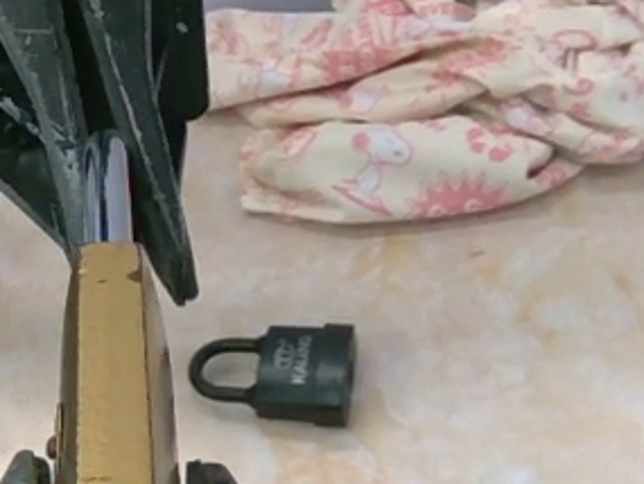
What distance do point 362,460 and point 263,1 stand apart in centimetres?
40.6

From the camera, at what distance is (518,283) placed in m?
0.582

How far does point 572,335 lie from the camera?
1.816ft

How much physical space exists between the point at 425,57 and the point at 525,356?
0.208 metres

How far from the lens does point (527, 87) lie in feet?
1.990

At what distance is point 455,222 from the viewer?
619 mm

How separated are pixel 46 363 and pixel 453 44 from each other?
0.318 metres

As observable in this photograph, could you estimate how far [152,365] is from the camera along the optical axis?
0.387ft

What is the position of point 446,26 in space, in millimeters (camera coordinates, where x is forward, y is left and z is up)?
(634, -72, 130)

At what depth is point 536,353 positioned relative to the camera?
54.5 centimetres

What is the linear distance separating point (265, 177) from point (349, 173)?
5.6 cm

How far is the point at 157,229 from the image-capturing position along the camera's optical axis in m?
0.184

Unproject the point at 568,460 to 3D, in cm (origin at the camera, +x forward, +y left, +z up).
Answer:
(49.7, -12.0, -10.8)

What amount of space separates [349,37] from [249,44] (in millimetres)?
84

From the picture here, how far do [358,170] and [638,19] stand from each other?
0.194 m

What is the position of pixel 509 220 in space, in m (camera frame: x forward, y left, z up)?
(0.620, -0.110, 0.011)

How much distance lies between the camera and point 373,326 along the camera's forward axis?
1.846ft

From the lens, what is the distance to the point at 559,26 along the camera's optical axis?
2.069 ft
